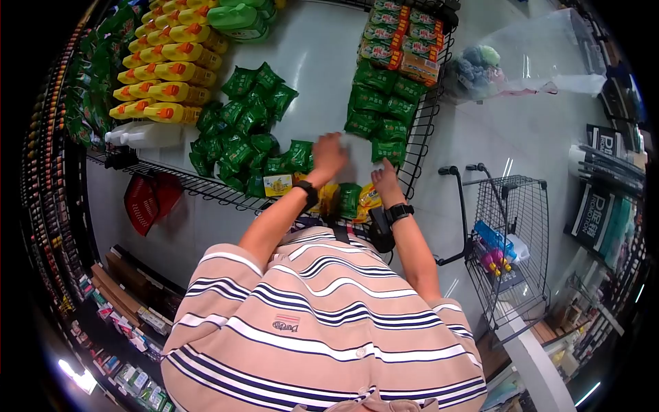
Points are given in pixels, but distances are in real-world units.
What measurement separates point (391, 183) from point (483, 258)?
0.844m

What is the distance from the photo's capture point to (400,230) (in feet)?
1.546

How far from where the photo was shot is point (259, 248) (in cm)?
34.9

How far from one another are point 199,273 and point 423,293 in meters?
0.387

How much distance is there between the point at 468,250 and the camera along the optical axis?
1085 mm

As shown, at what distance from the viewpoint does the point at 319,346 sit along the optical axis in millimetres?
178

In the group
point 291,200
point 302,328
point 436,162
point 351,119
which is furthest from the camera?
point 436,162

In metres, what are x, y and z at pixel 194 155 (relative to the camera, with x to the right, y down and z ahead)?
(-0.507, -0.197, 0.599)

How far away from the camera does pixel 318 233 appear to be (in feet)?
1.640

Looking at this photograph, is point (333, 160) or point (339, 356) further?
point (333, 160)

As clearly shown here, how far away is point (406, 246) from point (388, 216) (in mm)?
85

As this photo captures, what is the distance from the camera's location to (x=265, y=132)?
62.2cm

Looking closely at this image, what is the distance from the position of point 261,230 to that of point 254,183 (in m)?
0.343

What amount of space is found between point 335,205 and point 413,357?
55.1cm

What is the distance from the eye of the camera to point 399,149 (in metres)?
0.604

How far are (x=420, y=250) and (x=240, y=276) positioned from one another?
0.354m

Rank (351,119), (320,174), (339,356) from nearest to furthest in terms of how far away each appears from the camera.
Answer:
1. (339,356)
2. (320,174)
3. (351,119)

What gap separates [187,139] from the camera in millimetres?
612

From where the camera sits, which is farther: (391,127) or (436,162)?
(436,162)

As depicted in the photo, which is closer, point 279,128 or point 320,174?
point 320,174

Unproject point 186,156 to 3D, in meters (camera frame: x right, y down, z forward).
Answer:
(-0.563, -0.203, 0.617)

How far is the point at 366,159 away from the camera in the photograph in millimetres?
662

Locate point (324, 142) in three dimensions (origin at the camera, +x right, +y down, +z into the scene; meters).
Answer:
(-0.034, -0.177, 0.524)
